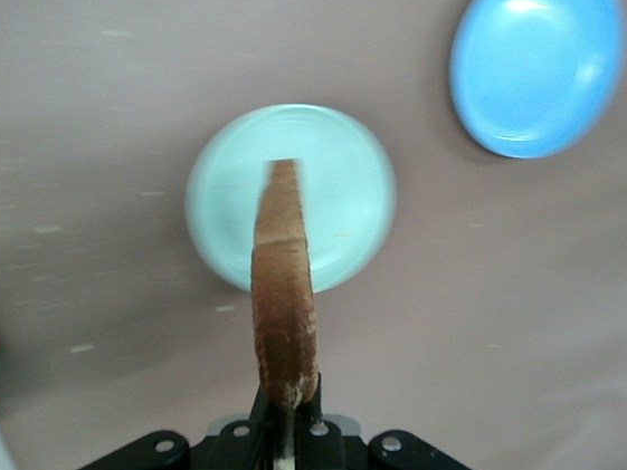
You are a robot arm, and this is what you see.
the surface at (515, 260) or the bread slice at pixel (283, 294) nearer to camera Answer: The bread slice at pixel (283, 294).
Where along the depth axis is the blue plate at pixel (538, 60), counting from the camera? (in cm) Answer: 46.5 cm.
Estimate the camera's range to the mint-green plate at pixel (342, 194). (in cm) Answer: 46.3 cm.
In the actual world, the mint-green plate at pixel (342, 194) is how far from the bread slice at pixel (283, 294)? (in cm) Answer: 34.5 cm.
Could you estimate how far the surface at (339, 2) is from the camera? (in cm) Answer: 40.5 cm.
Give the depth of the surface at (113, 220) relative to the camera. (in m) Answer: 0.425 m.
